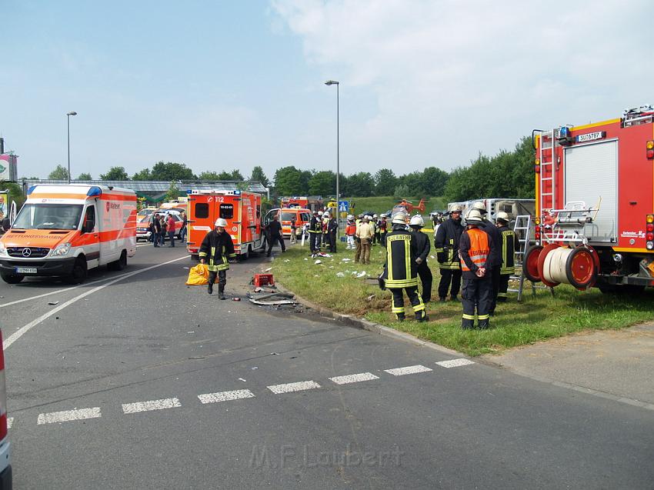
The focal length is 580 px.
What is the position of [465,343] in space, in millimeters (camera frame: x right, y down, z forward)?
(1849, 1311, 7734)

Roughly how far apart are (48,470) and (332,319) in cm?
649

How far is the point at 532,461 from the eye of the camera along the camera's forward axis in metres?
4.21

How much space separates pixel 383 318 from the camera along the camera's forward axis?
961 cm

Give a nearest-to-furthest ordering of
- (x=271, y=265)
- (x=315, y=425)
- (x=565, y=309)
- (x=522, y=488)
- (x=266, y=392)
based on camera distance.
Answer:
(x=522, y=488), (x=315, y=425), (x=266, y=392), (x=565, y=309), (x=271, y=265)

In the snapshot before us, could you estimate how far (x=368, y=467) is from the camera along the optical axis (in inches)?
163

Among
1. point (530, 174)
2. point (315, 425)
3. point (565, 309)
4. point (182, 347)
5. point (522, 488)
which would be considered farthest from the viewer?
point (530, 174)

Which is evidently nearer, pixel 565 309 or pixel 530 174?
pixel 565 309

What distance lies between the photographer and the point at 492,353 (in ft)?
24.1

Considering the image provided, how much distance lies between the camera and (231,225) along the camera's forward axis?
20.7 m

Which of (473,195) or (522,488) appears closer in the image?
(522,488)

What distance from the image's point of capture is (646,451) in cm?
436

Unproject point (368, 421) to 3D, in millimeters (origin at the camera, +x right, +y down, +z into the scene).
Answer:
(358, 1539, 5051)

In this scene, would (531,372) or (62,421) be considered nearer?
(62,421)

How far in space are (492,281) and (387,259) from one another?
1694 mm

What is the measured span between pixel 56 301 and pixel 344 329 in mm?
6616

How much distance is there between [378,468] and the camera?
413 centimetres

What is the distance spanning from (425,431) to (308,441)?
0.98 metres

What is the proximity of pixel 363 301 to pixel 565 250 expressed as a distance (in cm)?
382

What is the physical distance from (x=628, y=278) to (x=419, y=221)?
364 cm

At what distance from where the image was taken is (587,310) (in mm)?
9570

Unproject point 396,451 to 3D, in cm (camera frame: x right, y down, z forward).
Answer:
(53, 157, 440)

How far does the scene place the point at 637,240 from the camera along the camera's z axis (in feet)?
29.1
